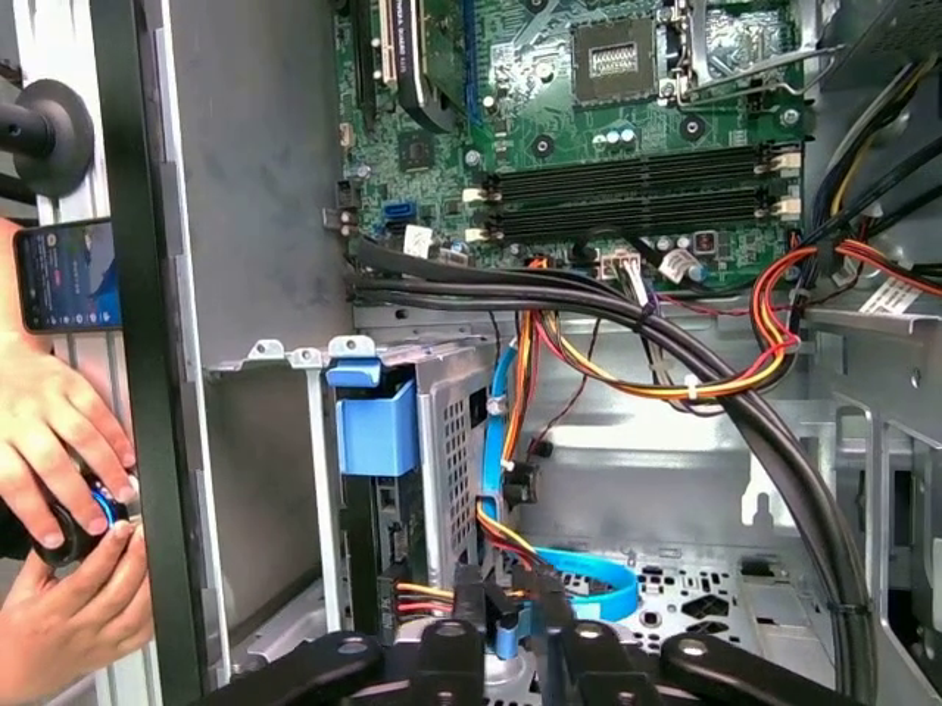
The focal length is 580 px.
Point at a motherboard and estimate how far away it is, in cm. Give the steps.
Pixel: (580, 133)
Edges: (342, 144), (801, 144)
Size in the image = 801 - 342 = 459 px
Physical size ≈ 24.0 cm
Depth = focal length * physical size / size in the image = 580 * 24.0 / 459 = 30.3 cm
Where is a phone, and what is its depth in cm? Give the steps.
Pixel: (66, 272)
Edges: (61, 223), (73, 332)
Size in the image = sqrt((73 - 61)^2 + (332 - 223)^2) = 110 px
Physical size ≈ 8.0 cm
Depth = focal length * physical size / size in the image = 580 * 8.0 / 110 = 42.2 cm
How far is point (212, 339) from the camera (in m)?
0.247
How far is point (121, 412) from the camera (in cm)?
43.7
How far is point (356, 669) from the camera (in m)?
0.097
